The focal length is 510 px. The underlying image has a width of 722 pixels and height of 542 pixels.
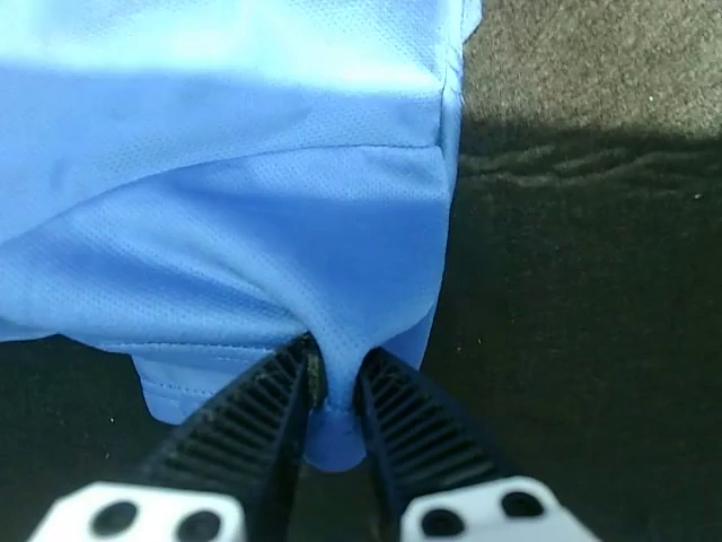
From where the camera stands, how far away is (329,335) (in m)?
0.132

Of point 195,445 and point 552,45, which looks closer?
point 195,445

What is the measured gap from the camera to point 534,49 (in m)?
0.169

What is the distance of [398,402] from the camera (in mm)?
108

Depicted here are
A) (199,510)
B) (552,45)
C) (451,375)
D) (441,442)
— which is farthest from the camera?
(451,375)

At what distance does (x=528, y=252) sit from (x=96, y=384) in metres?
0.197

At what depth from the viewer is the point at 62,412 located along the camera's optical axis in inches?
9.54

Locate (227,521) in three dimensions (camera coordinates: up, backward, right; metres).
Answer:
(-0.036, -0.073, -0.018)

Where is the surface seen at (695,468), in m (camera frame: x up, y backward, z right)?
(-0.095, -0.238, 0.158)

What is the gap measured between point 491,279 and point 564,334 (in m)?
0.041

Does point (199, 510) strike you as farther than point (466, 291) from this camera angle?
No

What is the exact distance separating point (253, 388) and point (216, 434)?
0.58 inches

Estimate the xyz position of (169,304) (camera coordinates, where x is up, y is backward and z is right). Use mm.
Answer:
(-12, -151, -55)

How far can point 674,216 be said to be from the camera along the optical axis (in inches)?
7.48

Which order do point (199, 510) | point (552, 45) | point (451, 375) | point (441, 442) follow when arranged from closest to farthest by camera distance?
1. point (199, 510)
2. point (441, 442)
3. point (552, 45)
4. point (451, 375)

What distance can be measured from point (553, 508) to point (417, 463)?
23 millimetres

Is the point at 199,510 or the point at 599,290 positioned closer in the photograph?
the point at 199,510

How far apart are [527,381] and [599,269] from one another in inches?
2.26

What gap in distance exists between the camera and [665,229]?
0.192 metres

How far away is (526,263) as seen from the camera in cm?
20.0

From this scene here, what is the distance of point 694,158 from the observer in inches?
7.13

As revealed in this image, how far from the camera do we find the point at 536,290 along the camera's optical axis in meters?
0.205
